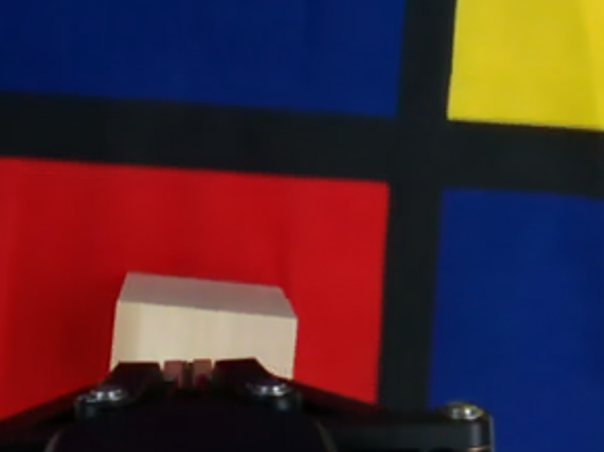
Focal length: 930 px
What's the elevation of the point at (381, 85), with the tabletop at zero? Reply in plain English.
Its height is 0.0cm.
